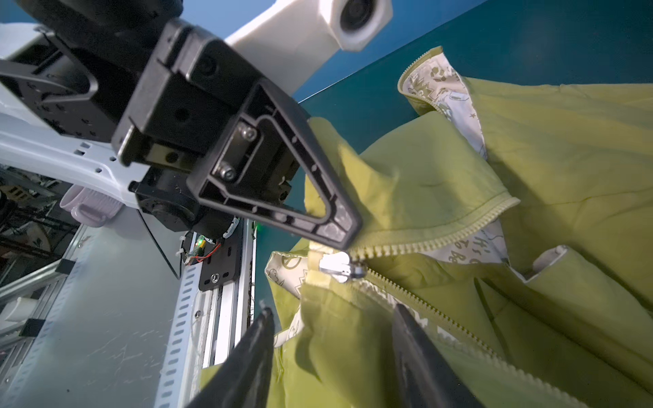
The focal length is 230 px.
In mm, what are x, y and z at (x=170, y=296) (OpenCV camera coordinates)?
(-264, 167, 380)

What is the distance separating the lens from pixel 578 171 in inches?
7.59

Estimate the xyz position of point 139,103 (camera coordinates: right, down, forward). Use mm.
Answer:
(-86, -36, 104)

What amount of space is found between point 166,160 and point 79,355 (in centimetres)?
51.4

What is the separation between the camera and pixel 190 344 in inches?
12.50

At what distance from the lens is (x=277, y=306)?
0.947 feet

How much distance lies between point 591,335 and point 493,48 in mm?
410

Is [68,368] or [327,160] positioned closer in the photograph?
[327,160]

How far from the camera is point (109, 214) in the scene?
0.57m

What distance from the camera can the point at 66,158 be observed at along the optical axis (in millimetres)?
249

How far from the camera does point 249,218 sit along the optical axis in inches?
4.67

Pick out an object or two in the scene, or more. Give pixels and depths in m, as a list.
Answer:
- metal zipper slider (340,269): 0.107 m

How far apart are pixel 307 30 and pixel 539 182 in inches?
8.95

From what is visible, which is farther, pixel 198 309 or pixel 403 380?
pixel 198 309

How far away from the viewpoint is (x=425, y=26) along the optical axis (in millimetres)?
485

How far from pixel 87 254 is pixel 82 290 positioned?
0.11m

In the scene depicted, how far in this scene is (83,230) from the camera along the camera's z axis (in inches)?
25.17

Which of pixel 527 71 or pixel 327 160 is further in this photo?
pixel 527 71
